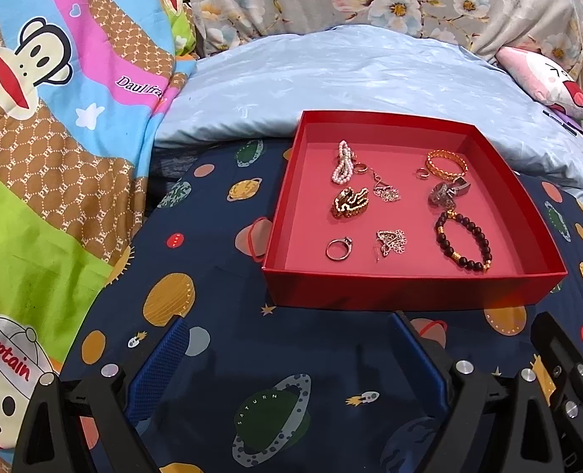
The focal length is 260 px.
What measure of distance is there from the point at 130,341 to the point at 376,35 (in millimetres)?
1095

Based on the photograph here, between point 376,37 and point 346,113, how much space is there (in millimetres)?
747

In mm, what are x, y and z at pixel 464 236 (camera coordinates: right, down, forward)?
(165, 0, 207)

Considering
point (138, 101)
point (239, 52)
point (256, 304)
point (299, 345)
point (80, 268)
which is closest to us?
point (299, 345)

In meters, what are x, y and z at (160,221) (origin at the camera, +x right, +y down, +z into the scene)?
(-0.148, -0.017, 0.267)

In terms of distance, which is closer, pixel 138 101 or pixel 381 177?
pixel 381 177

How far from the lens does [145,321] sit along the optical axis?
0.605 ft

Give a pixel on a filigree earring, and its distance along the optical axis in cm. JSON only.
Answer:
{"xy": [390, 241], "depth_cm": 21.0}

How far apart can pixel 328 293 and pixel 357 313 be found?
0.034 m

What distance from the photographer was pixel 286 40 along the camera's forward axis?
0.743m

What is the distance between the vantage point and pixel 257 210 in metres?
0.256

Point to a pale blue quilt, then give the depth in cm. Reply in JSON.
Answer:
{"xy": [348, 78], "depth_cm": 42.1}

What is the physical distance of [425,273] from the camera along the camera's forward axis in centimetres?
18.9

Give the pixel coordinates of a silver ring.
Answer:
(339, 249)

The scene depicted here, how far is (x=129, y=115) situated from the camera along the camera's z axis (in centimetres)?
34.8

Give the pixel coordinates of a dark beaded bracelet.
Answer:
[463,241]

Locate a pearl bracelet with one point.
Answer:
(343, 167)

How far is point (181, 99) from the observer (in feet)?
1.383

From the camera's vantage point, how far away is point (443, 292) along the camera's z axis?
14.2cm

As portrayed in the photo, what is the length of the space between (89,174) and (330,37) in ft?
2.959

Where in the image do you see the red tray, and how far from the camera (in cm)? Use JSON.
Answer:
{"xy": [403, 290], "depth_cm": 14.5}

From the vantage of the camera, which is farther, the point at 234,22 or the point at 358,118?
the point at 234,22

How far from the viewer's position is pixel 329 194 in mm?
259
